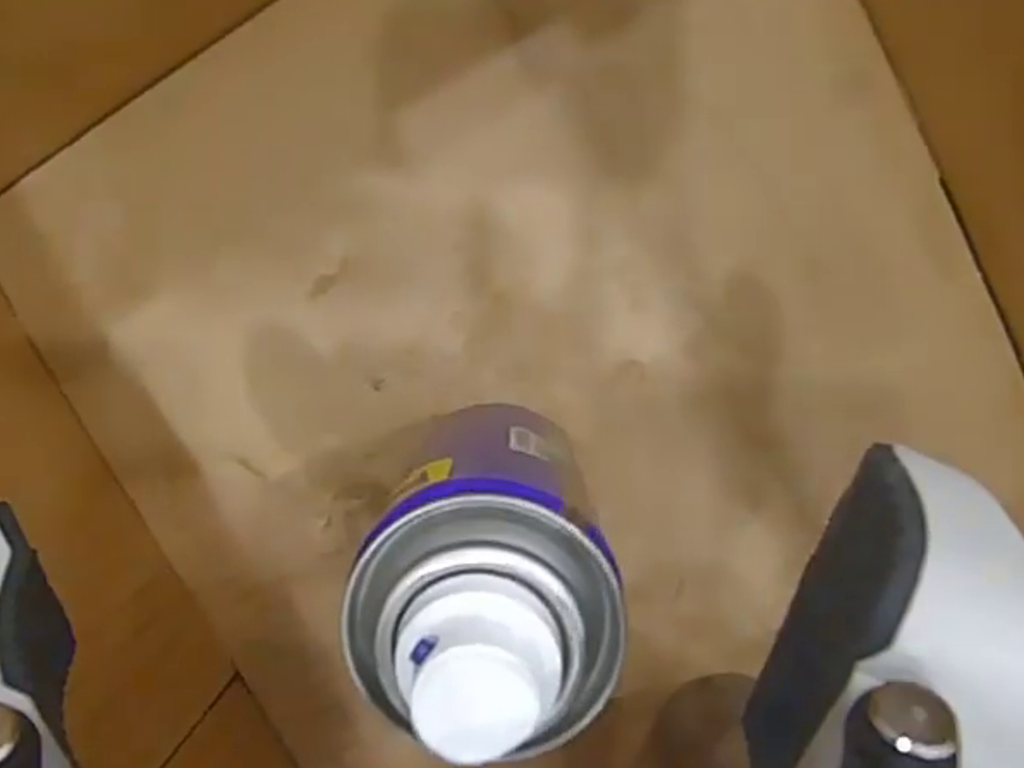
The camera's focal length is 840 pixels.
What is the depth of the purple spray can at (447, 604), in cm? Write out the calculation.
Real span: about 4.2 cm
Edges: (344, 650), (605, 535)
Apparent span = sqrt((605 - 344)^2 + (650 - 535)^2) = 285 px
Distance = focal length * real span / apparent span = 840 * 4.2 / 285 = 12.4 cm
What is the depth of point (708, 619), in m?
0.219
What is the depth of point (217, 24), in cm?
19.5
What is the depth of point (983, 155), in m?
0.168
